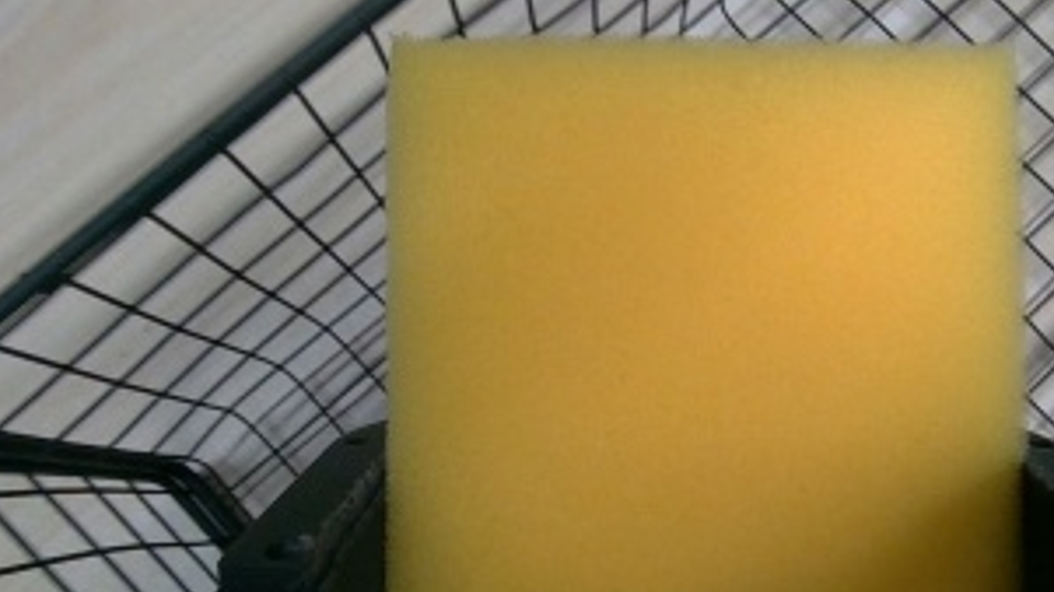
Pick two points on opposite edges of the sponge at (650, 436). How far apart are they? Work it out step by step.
Physical size ≈ 6.5 cm
Opposite edges: (390, 436), (1020, 436)
Size in pixels = 1020 − 390 = 630 px
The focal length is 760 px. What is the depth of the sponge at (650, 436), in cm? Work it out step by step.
Depth = focal length × physical size / size in pixels = 760 × 6.5 / 630 = 7.8 cm
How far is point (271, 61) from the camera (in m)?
0.177
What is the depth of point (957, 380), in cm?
7.8
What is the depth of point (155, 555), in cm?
14.9
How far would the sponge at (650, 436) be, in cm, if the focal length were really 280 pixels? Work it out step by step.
Depth = focal length × physical size / size in pixels = 280 × 6.5 / 630 = 2.9 cm
